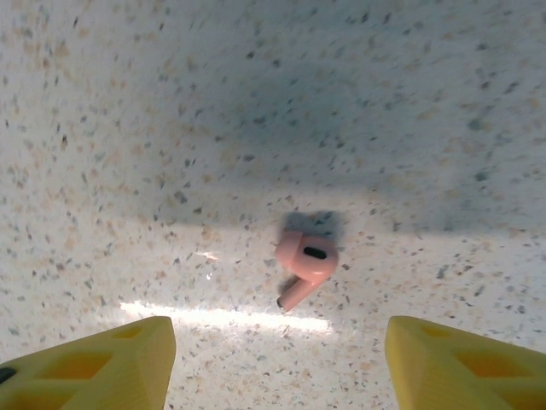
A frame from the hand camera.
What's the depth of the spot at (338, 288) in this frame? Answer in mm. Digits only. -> 125
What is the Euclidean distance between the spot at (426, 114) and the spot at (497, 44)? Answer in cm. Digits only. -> 2.8
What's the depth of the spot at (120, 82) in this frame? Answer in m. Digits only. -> 0.109
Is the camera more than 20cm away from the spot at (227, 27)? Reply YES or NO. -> NO
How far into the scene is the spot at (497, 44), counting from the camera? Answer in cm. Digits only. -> 9.9
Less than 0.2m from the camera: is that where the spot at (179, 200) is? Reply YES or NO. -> YES
